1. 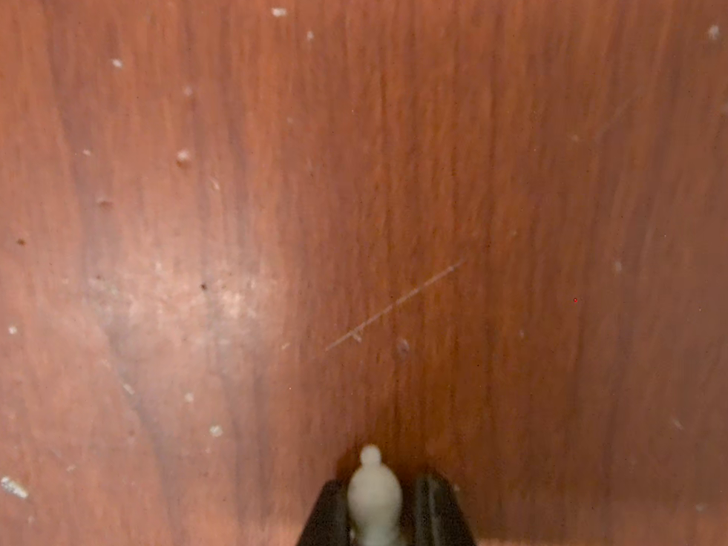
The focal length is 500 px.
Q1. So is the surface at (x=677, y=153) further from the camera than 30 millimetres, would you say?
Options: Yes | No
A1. Yes

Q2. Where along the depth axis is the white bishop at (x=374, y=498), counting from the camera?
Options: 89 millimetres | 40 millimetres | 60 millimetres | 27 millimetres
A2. 89 millimetres

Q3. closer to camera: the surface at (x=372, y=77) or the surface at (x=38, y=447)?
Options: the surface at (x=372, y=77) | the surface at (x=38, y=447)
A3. the surface at (x=372, y=77)

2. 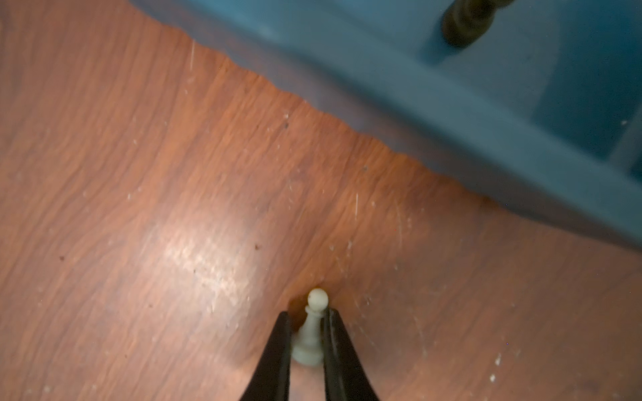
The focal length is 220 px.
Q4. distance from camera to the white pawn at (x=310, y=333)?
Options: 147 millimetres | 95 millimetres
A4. 95 millimetres

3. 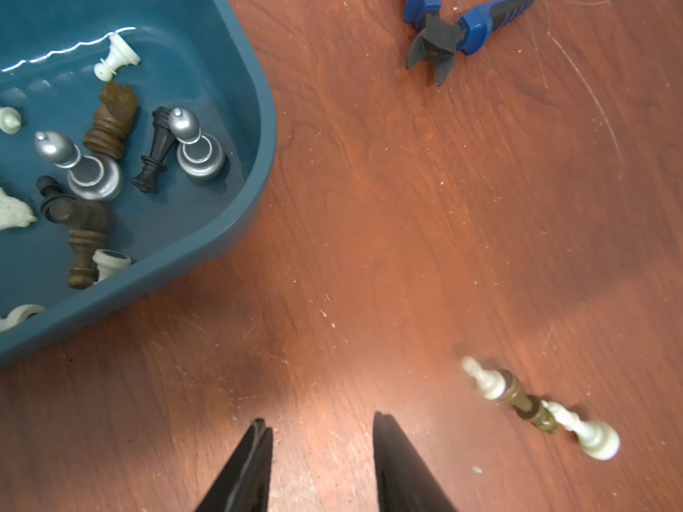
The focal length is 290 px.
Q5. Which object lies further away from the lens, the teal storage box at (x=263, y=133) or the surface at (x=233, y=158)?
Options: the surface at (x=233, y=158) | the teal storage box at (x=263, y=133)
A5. the surface at (x=233, y=158)

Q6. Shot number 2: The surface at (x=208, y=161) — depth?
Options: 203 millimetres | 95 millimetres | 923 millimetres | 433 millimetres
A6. 95 millimetres

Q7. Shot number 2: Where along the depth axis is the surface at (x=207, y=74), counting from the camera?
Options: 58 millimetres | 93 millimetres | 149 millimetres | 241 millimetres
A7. 93 millimetres

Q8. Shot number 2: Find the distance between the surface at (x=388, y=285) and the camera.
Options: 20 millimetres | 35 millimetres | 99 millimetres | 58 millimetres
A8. 99 millimetres

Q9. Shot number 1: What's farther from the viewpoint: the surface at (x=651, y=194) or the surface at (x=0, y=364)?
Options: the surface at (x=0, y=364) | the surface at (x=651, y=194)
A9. the surface at (x=0, y=364)

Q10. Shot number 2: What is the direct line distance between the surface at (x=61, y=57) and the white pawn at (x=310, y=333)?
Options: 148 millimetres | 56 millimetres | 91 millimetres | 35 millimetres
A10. 148 millimetres

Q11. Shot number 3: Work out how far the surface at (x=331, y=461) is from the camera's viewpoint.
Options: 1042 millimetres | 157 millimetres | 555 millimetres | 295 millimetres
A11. 157 millimetres

